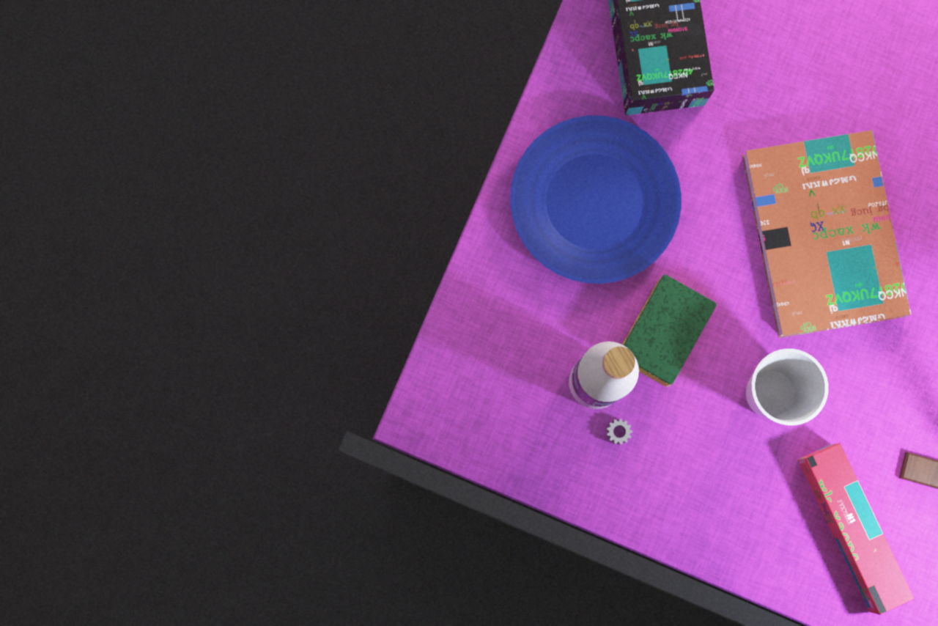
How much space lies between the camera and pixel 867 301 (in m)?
1.591

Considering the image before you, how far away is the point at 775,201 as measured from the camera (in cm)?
160.5

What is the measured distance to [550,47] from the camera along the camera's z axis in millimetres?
1647

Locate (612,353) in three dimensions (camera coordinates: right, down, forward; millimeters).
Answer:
(138, 39, 1369)

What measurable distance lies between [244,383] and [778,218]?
1200 mm

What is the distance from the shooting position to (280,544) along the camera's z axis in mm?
2482

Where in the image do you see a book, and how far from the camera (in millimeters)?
(826, 234), 1601 millimeters

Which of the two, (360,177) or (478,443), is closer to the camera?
(478,443)

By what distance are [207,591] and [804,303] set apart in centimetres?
130.2

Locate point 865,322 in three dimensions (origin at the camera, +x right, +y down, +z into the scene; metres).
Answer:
(0.446, 0.011, 1.608)

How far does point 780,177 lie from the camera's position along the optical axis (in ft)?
5.277

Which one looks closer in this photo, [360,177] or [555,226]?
[555,226]

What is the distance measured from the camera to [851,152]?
1613mm

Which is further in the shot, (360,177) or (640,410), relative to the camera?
(360,177)

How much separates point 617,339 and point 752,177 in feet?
0.775

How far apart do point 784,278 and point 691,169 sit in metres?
0.162

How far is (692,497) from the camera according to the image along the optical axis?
5.189 feet

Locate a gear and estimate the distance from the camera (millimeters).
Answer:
(624, 427), 1577 millimeters

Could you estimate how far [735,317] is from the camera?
1.609 m
